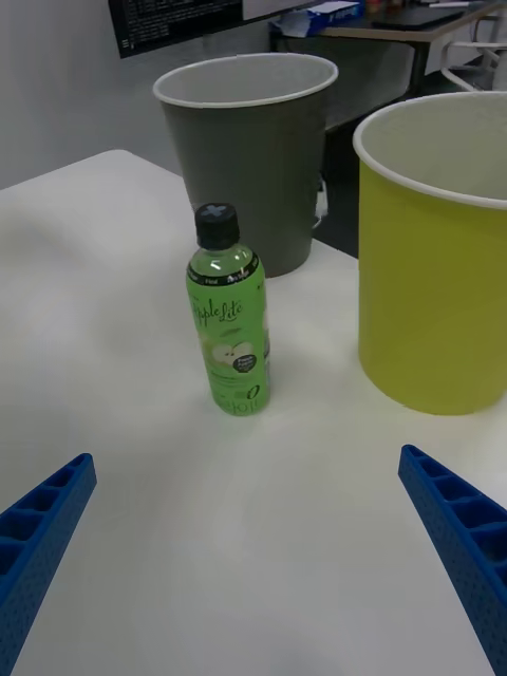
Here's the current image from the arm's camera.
(1) how far away is pixel 450,393 from the camera in this shot
[1] 17.3 centimeters [2] 8.2 centimeters [3] 76.8 centimeters [4] 36.5 centimeters
Solution: [4]
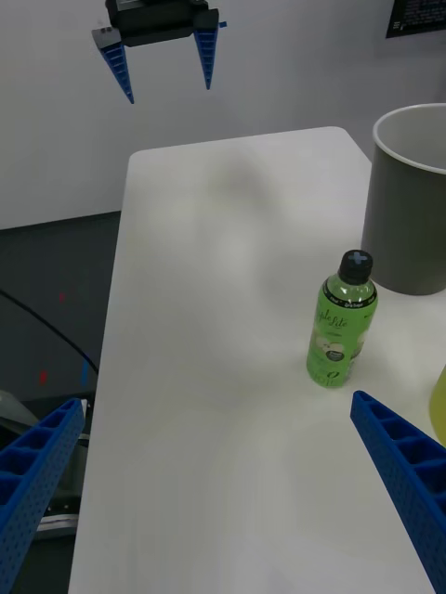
(2) how far away is pixel 300,367 from the camera in this shot
[1] 32.7 centimeters [2] 52.2 centimeters
Solution: [2]
